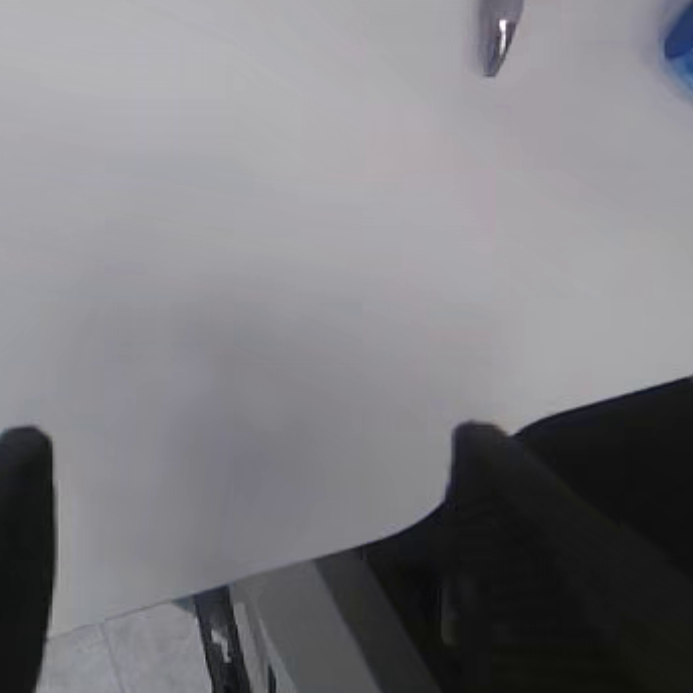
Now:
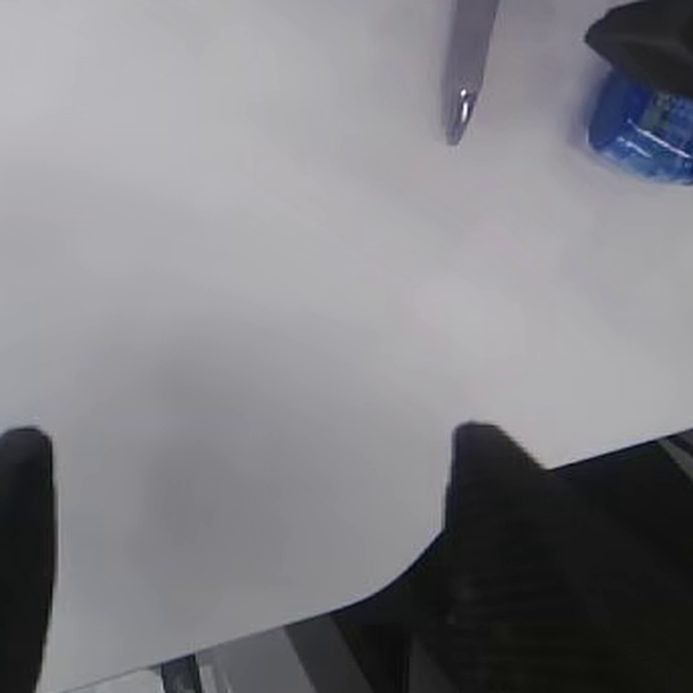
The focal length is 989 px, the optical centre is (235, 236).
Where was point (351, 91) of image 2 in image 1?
[385, 23]
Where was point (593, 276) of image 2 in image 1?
[633, 213]
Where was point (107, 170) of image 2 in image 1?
[136, 106]
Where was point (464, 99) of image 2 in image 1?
[503, 30]
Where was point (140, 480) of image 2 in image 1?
[171, 417]
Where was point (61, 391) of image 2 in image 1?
[92, 330]
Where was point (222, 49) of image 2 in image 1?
out of view
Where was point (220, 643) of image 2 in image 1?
[246, 576]
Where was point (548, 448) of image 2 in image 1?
[584, 386]
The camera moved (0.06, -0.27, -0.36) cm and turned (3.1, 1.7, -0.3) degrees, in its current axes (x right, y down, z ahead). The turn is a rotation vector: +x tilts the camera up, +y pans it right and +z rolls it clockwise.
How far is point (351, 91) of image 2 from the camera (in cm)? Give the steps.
In image 1: (385, 23)
Lens distortion: small
With the camera's turn undone = (385, 23) rotated by (-3.1, -1.7, 0.3) degrees = (355, 80)
Disparity in y = 80 − 91 = -11 px
Pixels from centre = 80 − 236 = -156 px
Depth = (focal length × move down − pixels from centre × move ahead) / disparity = (989 × (-0.27) − (-156) × (-0.36)) / (-11) = (-267.03 − 56.16) / (-11) = -323.19 / (-11) = 29.4 cm
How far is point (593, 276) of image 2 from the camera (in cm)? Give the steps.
In image 1: (633, 213)
Lens distortion: small
With the camera's turn undone = (633, 213) rotated by (-3.1, -1.7, 0.3) degrees = (599, 268)
Disparity in y = 268 − 276 = -8 px, too small to triangulate
Depth ≈ 32.1 cm
